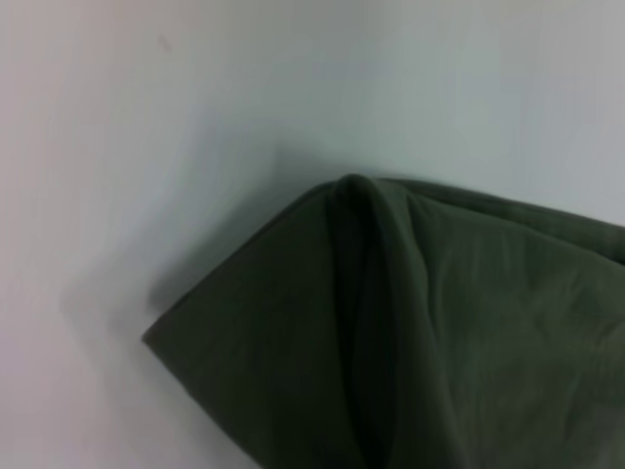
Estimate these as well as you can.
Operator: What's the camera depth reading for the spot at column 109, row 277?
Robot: approx. 0.164 metres
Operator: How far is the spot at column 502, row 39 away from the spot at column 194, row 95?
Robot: approx. 0.185 metres
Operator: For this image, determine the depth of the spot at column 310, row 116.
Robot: approx. 0.211 metres
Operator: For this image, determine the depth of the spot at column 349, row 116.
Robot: approx. 0.224 metres
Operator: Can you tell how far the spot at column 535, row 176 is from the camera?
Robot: approx. 0.320 metres
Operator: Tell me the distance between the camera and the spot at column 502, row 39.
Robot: approx. 0.298 metres
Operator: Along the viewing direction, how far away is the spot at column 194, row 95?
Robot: approx. 0.180 metres
